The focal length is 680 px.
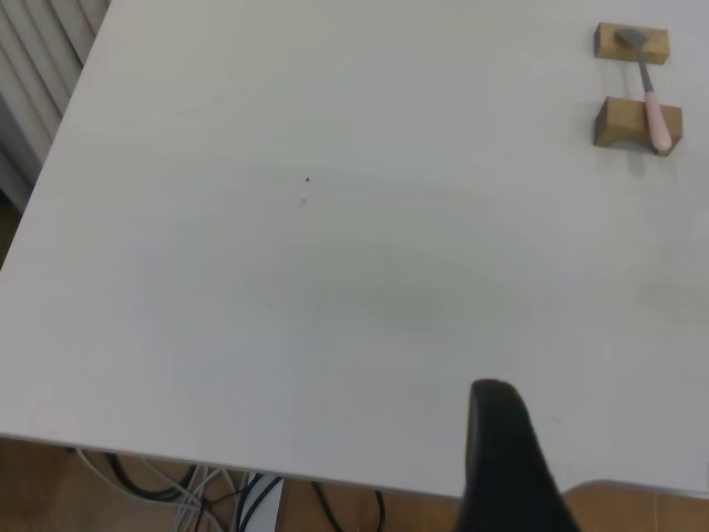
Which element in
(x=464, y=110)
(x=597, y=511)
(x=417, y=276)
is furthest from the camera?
(x=597, y=511)

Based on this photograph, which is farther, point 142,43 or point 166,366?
point 142,43

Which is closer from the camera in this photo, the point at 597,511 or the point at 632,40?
the point at 632,40

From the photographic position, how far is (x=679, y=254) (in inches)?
21.07

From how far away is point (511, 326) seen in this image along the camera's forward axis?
19.95 inches

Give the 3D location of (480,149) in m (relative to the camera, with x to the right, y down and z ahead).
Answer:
(0.101, -0.107, 0.581)

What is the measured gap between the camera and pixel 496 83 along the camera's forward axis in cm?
61.4

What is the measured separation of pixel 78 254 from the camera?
532 millimetres

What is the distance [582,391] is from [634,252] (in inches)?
5.01

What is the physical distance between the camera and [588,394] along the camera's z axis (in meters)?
0.483

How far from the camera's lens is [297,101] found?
0.604 meters

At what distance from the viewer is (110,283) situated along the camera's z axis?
521 millimetres

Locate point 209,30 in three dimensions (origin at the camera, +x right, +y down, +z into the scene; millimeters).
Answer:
(-142, -229, 642)

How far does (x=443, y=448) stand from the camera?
46.5 centimetres

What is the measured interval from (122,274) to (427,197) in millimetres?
248

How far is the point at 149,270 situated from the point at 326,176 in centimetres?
16.1

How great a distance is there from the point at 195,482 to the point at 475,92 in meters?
1.158

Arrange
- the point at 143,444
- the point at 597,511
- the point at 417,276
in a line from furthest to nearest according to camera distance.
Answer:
the point at 597,511, the point at 417,276, the point at 143,444

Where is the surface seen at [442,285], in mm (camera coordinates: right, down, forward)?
(62, 9, 522)

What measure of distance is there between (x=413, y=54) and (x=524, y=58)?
4.00 inches

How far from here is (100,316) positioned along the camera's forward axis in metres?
0.509

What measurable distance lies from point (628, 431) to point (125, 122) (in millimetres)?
472

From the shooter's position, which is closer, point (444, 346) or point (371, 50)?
point (444, 346)
